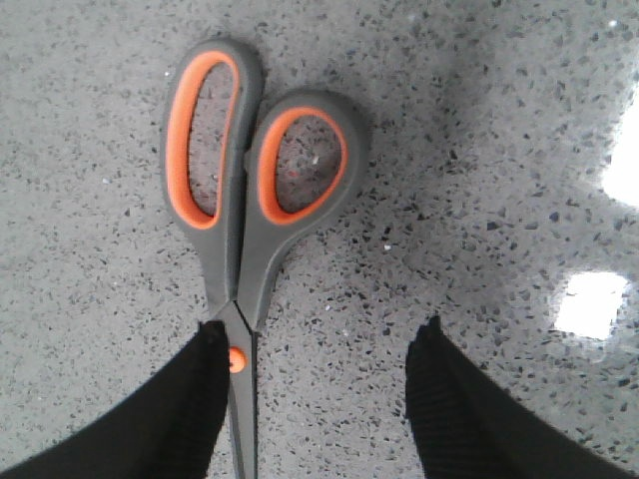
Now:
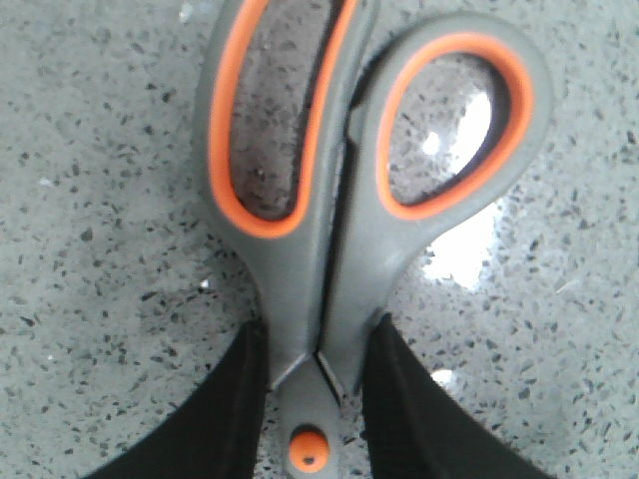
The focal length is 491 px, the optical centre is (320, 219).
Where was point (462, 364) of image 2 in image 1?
[342, 309]
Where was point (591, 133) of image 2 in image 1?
[421, 152]
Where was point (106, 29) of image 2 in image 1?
[128, 89]
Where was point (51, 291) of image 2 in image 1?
[113, 245]
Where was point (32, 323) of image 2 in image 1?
[105, 264]
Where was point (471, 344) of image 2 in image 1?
[347, 296]
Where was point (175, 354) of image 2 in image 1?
[177, 287]
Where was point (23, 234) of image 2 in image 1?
[97, 211]
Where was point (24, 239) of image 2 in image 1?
[98, 213]
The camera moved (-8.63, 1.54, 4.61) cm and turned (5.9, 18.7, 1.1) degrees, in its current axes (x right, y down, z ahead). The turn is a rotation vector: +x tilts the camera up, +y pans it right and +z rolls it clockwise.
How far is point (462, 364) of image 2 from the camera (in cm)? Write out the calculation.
Match in image 1: (342, 309)
Lens distortion: small
Corrected for the turn = (342, 309) rotated by (-5.9, -18.7, -1.1) degrees = (179, 369)
Parallax in x = 179 - 462 = -283 px
Pixels from centre = 179 - 320 = -141 px
Depth = (focal length × move right - pixels from centre × move ahead) / parallax = (491 × (-8.63) - (-141) × 4.61) / (-283) = (-4237.33 - (-650.01)) / (-283) = -3587.32 / (-283) = 12.7 cm
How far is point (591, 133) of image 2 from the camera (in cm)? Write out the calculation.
Match in image 1: (421, 152)
Lens distortion: small
Corrected for the turn = (421, 152) rotated by (-5.9, -18.7, -1.1) degrees = (258, 204)
Parallax in x = 258 - 591 = -333 px
Pixels from centre = 258 - 320 = -62 px
Depth = (focal length × move right - pixels from centre × move ahead) / parallax = (491 × (-8.63) - (-62) × 4.61) / (-333) = (-4237.33 - (-285.82)) / (-333) = -3951.51 / (-333) = 11.9 cm
